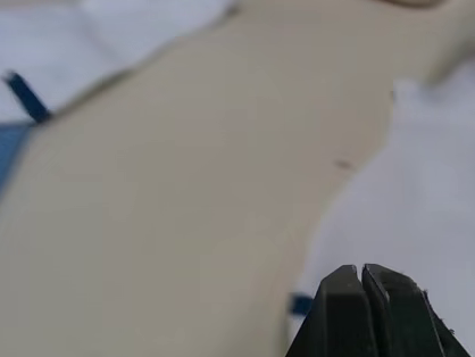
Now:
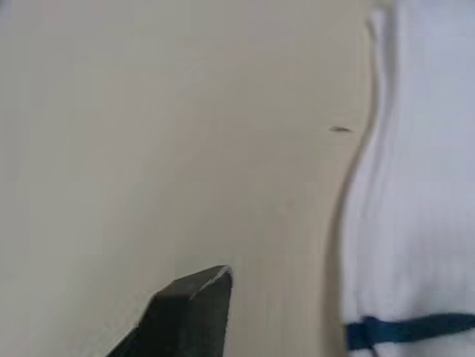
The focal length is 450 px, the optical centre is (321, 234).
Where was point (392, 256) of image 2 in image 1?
[348, 256]
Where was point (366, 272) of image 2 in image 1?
[320, 265]
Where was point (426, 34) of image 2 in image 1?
[438, 99]
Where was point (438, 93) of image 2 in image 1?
[435, 141]
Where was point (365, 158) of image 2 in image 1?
[350, 183]
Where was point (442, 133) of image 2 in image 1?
[430, 171]
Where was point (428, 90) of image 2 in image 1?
[427, 138]
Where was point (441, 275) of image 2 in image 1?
hidden
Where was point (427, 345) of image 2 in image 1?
hidden
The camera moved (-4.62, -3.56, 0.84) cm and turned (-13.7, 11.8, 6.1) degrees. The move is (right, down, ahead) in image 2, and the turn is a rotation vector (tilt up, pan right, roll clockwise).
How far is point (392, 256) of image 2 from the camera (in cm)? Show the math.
Match in image 1: (348, 256)
Lens distortion: small
Without the rotation = (348, 256) rotated by (13.7, -11.8, -6.1) degrees = (251, 149)
Shift in x = 251 - 392 = -141 px
Pixels from centre = 251 - 321 = -70 px
Depth = (focal length * move right - pixels from centre * move ahead) / shift = (450 * (-4.62) - (-70) * 0.84) / (-141) = (-2079 - (-58.8)) / (-141) = -2020.2 / (-141) = 14.3 cm
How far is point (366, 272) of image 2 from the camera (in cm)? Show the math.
Match in image 1: (320, 265)
Lens distortion: small
Without the rotation = (320, 265) rotated by (13.7, -11.8, -6.1) degrees = (223, 161)
Shift in x = 223 - 366 = -143 px
Pixels from centre = 223 - 321 = -98 px
Depth = (focal length * move right - pixels from centre * move ahead) / shift = (450 * (-4.62) - (-98) * 0.84) / (-143) = (-2079 - (-82.32)) / (-143) = -1996.68 / (-143) = 14.0 cm
